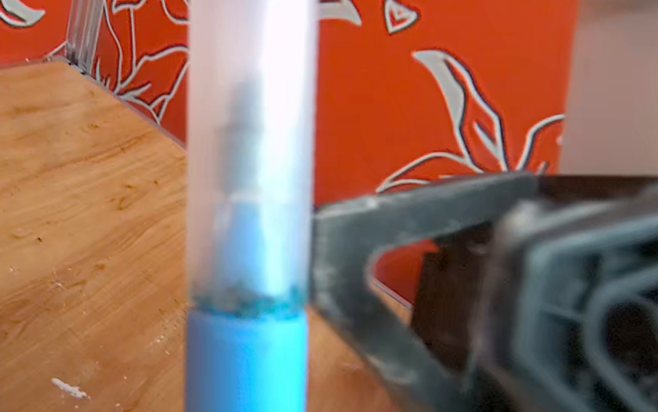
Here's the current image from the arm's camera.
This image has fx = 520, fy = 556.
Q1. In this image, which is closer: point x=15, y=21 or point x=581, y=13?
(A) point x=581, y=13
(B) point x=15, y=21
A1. (A) point x=581, y=13

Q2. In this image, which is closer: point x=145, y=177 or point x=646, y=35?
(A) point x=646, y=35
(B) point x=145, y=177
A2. (A) point x=646, y=35

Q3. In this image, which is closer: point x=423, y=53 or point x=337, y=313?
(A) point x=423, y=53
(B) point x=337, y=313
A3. (B) point x=337, y=313

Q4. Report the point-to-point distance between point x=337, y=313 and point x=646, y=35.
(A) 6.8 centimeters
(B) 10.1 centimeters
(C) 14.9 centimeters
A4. (B) 10.1 centimeters

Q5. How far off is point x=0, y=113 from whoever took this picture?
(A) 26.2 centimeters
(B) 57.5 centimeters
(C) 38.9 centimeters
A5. (B) 57.5 centimeters

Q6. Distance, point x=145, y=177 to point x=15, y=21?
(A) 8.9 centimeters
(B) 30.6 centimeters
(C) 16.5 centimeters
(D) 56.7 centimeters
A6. (B) 30.6 centimeters

